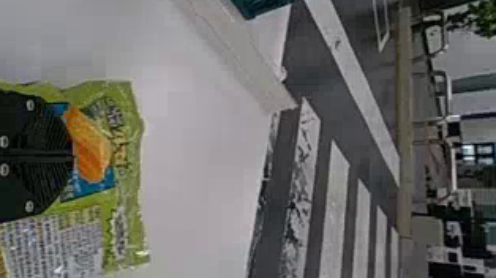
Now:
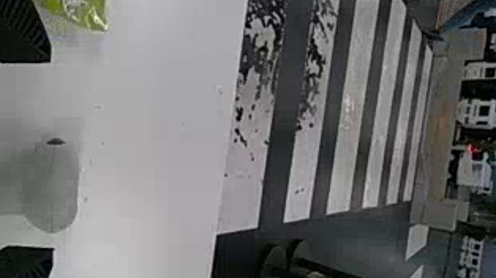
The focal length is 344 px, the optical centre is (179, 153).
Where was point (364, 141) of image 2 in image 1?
out of view
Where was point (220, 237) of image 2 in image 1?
out of view
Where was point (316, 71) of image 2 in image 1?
[293, 255]
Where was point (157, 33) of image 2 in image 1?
out of view
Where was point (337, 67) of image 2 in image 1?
[312, 250]
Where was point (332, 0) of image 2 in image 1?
[307, 189]
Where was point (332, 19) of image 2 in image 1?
[307, 205]
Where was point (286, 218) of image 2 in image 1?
out of view
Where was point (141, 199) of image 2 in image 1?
out of view
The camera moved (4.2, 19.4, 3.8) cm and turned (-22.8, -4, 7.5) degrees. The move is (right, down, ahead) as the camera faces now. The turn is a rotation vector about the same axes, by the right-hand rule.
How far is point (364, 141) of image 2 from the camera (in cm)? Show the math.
In image 1: out of view, so can't triangulate
Estimated depth ≈ 330.1 cm
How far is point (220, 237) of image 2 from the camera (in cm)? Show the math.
In image 1: out of view, so can't triangulate
Estimated depth ≈ 179.2 cm
